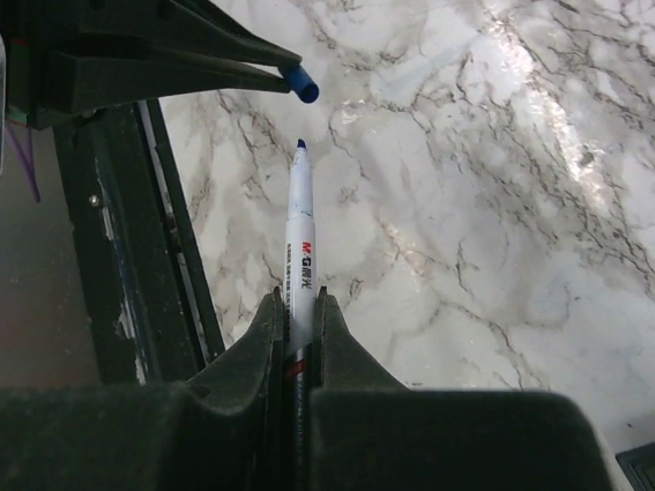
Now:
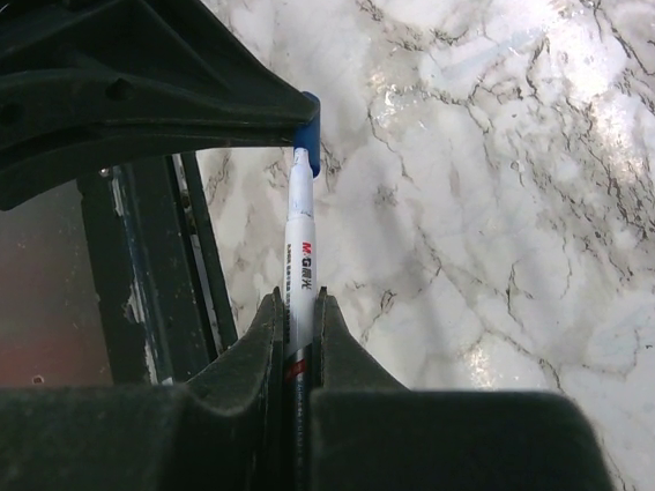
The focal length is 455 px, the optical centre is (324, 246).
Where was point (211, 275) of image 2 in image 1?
[197, 286]
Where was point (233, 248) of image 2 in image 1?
[216, 258]
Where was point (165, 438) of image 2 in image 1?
on the gripper
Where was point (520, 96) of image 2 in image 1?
[453, 100]
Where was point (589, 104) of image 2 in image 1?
[508, 101]
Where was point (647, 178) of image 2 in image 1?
[560, 156]
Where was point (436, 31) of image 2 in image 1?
[380, 53]
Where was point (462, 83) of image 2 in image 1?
[405, 94]
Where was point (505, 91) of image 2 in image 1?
[440, 97]
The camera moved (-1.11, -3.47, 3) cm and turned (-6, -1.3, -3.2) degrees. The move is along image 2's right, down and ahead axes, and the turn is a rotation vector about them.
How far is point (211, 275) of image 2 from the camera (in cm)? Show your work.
In image 1: (197, 286)
Lens distortion: small
With the camera's turn undone = (197, 286) rotated by (6, 1.3, 3.2) degrees = (208, 231)
Disparity in y = 231 - 275 = -44 px
Pixels from centre = 231 - 246 = -15 px
Depth = (focal length * move down - pixels from centre * move ahead) / disparity = (455 * (-3.47) - (-15) * 3) / (-44) = (-1578.85 - (-45)) / (-44) = -1533.85 / (-44) = 34.9 cm
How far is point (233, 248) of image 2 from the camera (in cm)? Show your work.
In image 1: (216, 258)
Lens distortion: small
With the camera's turn undone = (216, 258) rotated by (6, 1.3, 3.2) degrees = (227, 205)
Disparity in y = 205 - 248 = -43 px
Pixels from centre = 205 - 246 = -41 px
Depth = (focal length * move down - pixels from centre * move ahead) / disparity = (455 * (-3.47) - (-41) * 3) / (-43) = (-1578.85 - (-123)) / (-43) = -1455.85 / (-43) = 33.9 cm
